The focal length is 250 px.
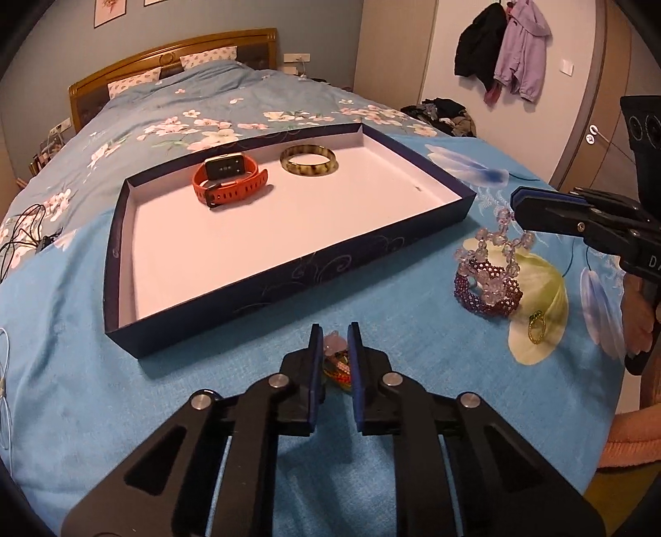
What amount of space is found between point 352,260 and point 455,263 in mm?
87

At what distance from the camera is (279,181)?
0.23 metres

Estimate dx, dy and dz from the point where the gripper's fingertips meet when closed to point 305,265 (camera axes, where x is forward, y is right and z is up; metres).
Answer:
(0.008, -0.015, 0.035)

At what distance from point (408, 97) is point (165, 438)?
2.29 m

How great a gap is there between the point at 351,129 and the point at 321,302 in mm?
250

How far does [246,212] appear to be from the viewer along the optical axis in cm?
20.1

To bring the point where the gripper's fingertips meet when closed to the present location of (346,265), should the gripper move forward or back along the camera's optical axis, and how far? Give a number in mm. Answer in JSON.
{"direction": "forward", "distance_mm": 31}

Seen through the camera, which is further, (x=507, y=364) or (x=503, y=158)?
(x=503, y=158)

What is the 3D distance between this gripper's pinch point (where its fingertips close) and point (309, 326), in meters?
0.02

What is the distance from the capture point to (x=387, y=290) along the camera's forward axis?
163mm

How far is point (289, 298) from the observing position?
5.96 inches

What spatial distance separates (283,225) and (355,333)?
114mm

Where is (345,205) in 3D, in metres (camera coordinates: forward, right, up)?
(0.218, 0.011, 0.053)

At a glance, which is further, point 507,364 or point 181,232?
point 181,232

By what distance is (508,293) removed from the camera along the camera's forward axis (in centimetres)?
15.4

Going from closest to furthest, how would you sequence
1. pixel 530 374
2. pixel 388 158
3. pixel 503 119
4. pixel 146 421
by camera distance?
pixel 146 421 < pixel 530 374 < pixel 388 158 < pixel 503 119

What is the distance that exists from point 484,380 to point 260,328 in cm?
13.7

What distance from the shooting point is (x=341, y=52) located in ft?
6.00

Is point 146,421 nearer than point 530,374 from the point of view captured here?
Yes

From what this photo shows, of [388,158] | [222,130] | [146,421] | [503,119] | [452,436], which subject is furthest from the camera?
[503,119]

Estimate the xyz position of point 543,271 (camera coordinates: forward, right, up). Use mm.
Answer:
(188, 207, -5)

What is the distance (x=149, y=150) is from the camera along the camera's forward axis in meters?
0.37

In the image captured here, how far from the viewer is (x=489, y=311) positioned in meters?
0.15

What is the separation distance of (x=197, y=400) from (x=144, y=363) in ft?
0.27

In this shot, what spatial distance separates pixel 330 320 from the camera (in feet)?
0.47

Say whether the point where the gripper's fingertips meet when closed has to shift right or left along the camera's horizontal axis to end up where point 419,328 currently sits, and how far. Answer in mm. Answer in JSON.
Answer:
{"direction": "right", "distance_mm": 52}

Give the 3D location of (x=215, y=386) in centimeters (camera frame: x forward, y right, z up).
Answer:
(11.1, -6.1, -6.2)
